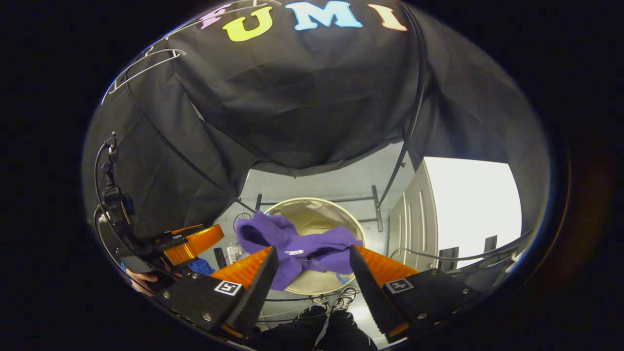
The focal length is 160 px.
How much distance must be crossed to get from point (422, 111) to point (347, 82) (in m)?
0.621

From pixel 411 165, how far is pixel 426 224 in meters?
0.858

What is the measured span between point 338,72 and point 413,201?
2.490ft

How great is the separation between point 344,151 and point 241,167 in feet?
2.648

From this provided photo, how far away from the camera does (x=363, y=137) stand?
955 millimetres

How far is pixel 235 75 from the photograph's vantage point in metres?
0.609

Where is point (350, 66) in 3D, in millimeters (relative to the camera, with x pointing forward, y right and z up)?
(579, 191, 654)

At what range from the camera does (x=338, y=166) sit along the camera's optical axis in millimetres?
1105

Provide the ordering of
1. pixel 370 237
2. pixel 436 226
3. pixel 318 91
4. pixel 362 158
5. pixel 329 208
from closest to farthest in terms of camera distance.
pixel 436 226 < pixel 329 208 < pixel 318 91 < pixel 370 237 < pixel 362 158

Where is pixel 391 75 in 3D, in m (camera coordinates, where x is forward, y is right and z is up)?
(0.607, 0.440, 0.658)

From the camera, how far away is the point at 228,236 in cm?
111.2

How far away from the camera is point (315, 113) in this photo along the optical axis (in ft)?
2.669

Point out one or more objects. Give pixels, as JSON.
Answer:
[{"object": "laundry hamper", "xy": [341, 219]}]

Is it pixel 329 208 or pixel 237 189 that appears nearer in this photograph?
pixel 329 208

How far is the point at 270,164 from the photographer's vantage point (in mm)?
1180

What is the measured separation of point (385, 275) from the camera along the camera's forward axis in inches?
3.55

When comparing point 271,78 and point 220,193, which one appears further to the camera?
point 220,193

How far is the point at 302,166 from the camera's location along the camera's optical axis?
44.61 inches
